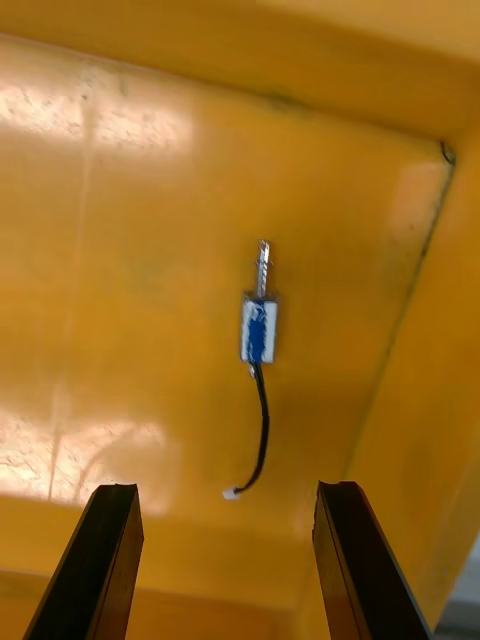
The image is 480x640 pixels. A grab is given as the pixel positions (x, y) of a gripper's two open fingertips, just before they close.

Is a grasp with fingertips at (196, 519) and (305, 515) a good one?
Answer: No

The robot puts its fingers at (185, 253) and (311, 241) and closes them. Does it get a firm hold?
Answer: No

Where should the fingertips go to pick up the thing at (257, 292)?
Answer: [[204, 347], [302, 352]]

